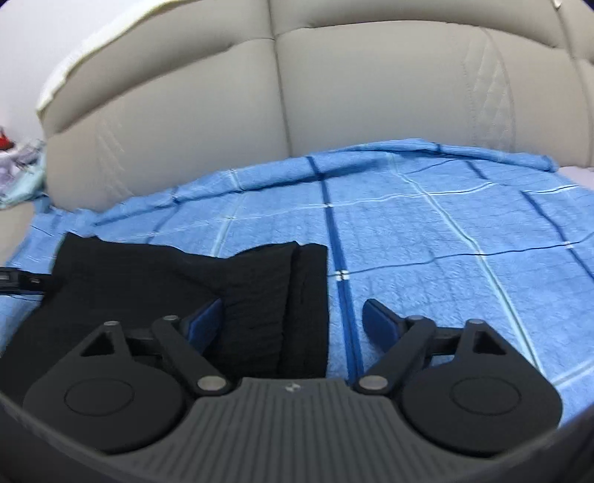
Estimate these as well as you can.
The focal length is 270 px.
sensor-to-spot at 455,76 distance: 32.5 cm.
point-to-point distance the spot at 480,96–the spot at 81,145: 75.2 cm.
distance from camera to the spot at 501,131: 33.5 cm.
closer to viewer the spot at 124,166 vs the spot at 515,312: The spot at 515,312.
